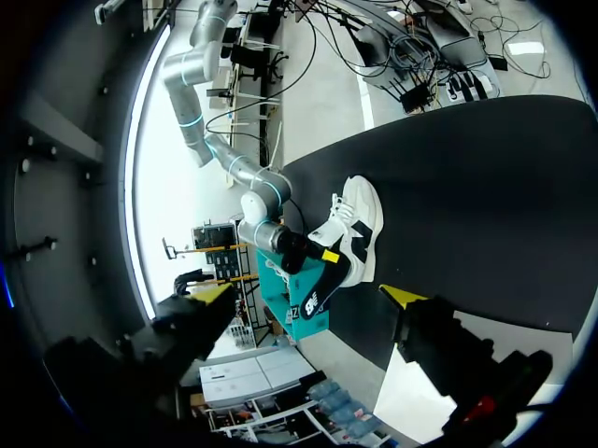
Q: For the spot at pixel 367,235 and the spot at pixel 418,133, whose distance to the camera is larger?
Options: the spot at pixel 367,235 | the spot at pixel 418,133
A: the spot at pixel 367,235
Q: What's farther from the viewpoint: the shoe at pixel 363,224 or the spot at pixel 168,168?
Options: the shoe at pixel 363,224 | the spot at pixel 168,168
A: the spot at pixel 168,168
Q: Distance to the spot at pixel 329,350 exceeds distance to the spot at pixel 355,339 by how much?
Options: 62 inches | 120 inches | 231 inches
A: 62 inches
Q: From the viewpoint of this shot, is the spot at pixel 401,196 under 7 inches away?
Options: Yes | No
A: No
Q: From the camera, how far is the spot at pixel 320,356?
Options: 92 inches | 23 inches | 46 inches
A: 92 inches
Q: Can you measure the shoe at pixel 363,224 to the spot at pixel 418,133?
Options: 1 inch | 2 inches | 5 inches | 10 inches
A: 10 inches
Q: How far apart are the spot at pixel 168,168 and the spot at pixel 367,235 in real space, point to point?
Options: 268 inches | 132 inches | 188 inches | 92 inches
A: 132 inches
